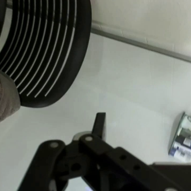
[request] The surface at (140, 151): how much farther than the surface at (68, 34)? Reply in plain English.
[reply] The surface at (140, 151) sits 23.2 inches further back.
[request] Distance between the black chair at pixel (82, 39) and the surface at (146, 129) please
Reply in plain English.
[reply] That's roughly 33.0 inches.
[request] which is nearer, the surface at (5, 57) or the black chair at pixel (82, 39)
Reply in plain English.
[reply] Going with the black chair at pixel (82, 39).
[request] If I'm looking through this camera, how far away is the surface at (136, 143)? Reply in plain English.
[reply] 50.3 inches from the camera.
